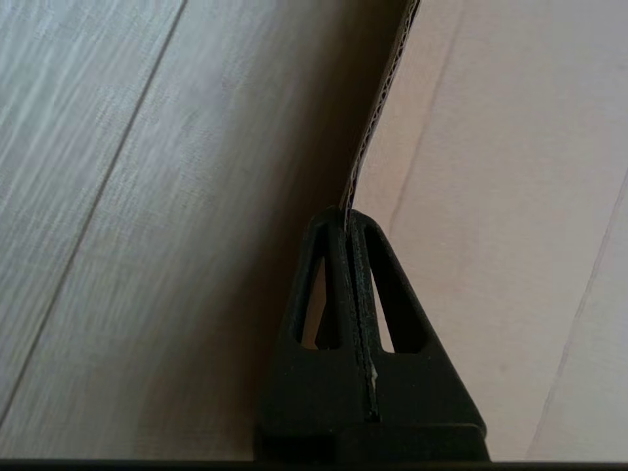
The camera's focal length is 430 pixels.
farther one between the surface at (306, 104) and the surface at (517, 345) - the surface at (517, 345)
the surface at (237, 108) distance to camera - 15 cm
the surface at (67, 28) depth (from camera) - 11 cm
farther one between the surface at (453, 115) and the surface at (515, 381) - the surface at (515, 381)
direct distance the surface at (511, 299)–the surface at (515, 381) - 4 cm
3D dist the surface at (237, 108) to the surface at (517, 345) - 18 cm
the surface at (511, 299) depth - 22 cm
